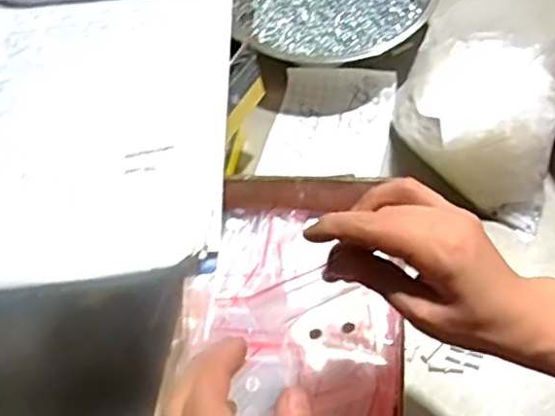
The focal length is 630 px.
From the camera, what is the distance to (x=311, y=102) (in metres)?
0.697

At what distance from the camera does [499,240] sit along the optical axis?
0.586 metres

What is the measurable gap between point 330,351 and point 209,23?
295mm

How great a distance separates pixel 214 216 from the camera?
17.85 inches

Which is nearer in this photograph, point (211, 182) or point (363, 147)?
point (211, 182)

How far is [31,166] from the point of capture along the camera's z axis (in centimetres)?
50.9

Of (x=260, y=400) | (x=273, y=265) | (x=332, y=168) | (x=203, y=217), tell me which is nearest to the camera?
(x=203, y=217)

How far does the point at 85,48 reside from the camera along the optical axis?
1.820ft

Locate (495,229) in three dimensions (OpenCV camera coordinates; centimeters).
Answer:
(20.8, 2.2, 58.7)

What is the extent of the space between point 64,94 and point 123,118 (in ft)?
0.190

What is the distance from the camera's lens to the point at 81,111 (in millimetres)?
527

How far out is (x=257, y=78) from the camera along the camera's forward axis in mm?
576

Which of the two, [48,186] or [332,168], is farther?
[332,168]

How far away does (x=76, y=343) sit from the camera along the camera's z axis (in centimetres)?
68.9

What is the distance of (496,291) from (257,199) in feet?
0.938

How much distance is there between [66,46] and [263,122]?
0.215 m

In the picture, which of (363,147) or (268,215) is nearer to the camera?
(268,215)

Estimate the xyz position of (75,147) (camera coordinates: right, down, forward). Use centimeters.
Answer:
(-15.4, -4.8, 51.1)

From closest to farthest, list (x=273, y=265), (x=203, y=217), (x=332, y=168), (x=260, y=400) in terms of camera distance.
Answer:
(x=203, y=217)
(x=260, y=400)
(x=273, y=265)
(x=332, y=168)

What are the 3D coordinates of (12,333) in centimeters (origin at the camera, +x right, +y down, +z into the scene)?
(-24.9, 11.7, 66.1)

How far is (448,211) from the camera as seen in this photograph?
1.256 feet

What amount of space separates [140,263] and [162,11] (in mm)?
244

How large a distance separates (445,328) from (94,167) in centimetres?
28.6
